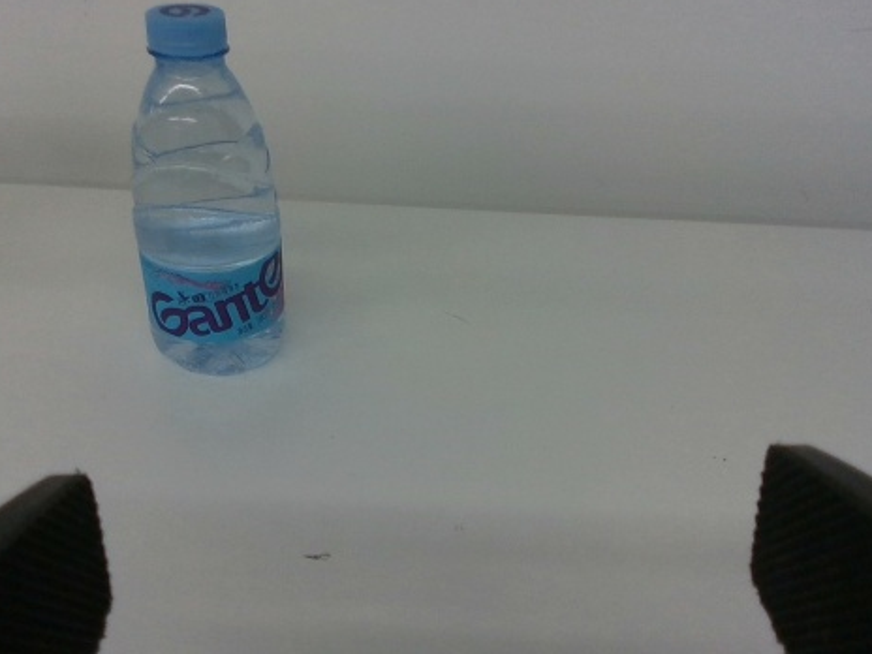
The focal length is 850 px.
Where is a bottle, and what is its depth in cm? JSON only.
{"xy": [205, 205], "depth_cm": 36.7}
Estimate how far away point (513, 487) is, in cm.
35.9
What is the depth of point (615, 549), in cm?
33.3
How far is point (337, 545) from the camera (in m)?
0.326
